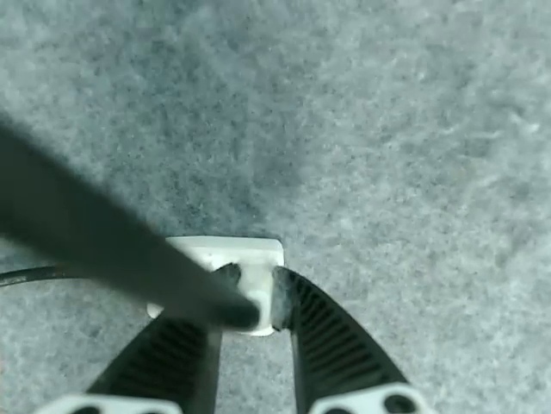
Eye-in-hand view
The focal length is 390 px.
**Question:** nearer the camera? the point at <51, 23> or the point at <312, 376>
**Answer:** The point at <312, 376>.

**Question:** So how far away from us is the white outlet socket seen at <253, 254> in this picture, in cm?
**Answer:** 14.4 centimeters.

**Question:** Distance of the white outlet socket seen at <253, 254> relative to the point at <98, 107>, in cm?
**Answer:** 8.3 centimeters.

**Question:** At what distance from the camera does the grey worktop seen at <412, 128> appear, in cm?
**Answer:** 14.7 centimeters.

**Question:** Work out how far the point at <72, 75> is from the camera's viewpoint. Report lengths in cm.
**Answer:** 14.9 centimeters.

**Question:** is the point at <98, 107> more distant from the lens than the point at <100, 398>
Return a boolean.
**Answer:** True

